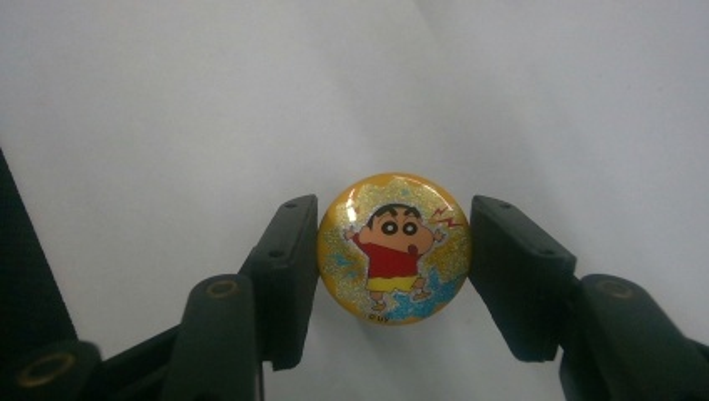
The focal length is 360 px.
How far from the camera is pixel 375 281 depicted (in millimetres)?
85

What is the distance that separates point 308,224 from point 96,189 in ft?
0.31

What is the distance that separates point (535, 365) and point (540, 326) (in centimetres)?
7.6

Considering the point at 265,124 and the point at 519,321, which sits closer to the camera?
the point at 519,321

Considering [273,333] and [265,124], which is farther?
[265,124]

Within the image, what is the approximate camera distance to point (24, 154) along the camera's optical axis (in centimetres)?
13.0

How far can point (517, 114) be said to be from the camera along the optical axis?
5.52 inches

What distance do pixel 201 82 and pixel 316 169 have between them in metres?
0.06

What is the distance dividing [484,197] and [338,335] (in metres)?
0.07

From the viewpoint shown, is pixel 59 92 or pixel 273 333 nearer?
pixel 273 333

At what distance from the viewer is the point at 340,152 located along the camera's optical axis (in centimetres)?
13.6

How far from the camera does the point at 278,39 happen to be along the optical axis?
0.14 m

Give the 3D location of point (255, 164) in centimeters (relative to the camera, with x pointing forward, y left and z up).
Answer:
(13.4, 3.6, 1.3)

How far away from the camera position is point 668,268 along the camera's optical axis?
0.14 m

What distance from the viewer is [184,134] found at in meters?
0.13

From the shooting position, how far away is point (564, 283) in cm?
6.6

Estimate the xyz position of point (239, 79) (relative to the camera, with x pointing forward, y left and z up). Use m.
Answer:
(0.137, 0.043, 0.046)

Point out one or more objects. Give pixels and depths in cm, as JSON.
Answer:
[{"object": "round yellow cartoon badge", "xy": [393, 258], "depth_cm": 8.4}]
